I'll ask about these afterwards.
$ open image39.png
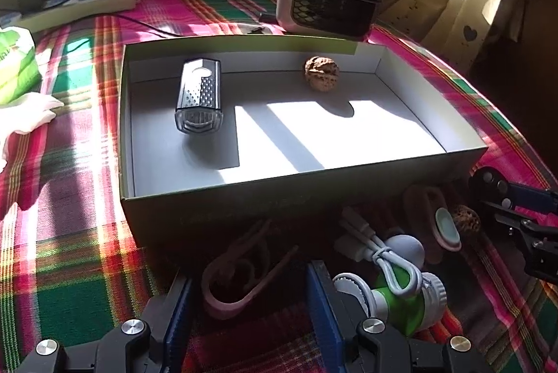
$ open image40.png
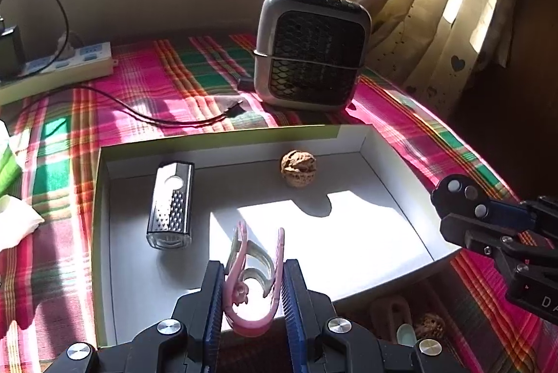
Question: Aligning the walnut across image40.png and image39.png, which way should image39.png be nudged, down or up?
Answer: down

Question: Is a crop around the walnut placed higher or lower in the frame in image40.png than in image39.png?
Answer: lower

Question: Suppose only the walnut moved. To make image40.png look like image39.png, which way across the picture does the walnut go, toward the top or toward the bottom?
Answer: toward the top

